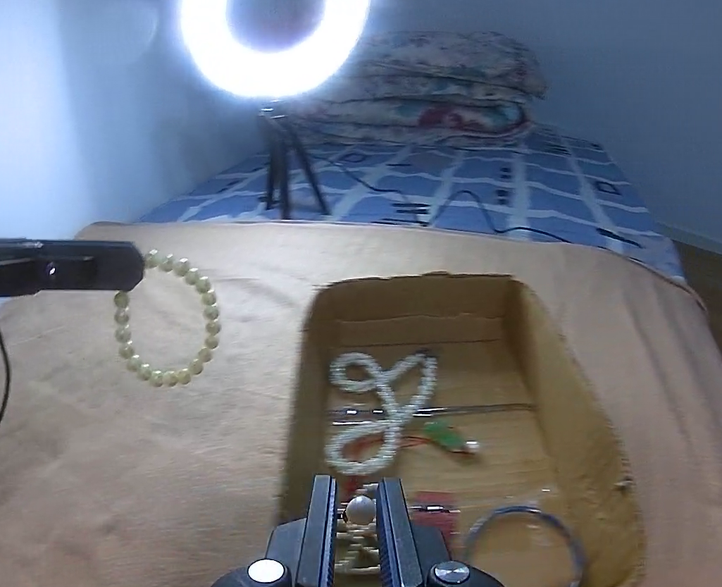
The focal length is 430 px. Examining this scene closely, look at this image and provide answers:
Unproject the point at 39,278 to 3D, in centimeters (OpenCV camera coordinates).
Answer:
(-11.3, -1.1, 12.4)

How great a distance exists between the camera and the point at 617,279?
458 mm

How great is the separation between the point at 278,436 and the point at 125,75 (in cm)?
84.7

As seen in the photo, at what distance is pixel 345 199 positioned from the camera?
0.758 m

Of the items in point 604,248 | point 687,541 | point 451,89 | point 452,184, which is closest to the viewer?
point 687,541

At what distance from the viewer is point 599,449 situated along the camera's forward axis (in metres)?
0.206

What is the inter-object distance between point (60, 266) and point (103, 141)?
0.785m

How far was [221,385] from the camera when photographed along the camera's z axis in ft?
1.144

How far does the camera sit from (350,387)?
12.49 inches

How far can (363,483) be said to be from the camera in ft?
0.833

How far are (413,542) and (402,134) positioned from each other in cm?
115.3

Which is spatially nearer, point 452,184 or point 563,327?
point 563,327

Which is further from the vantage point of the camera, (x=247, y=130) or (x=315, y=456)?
(x=247, y=130)

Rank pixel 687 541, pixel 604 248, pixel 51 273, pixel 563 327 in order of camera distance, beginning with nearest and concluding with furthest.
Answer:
pixel 51 273 < pixel 687 541 < pixel 563 327 < pixel 604 248

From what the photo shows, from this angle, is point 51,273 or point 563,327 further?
point 563,327

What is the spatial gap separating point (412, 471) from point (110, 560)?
21.3cm

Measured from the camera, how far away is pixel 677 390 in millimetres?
306

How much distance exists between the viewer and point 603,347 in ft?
1.178

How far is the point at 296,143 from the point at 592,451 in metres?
0.584

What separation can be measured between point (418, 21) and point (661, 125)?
92.5 centimetres

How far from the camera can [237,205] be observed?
2.583 ft

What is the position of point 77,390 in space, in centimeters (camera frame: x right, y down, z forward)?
(-28.3, 8.4, 35.8)

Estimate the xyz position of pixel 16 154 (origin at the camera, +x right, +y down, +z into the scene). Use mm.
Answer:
(-581, -276, 551)
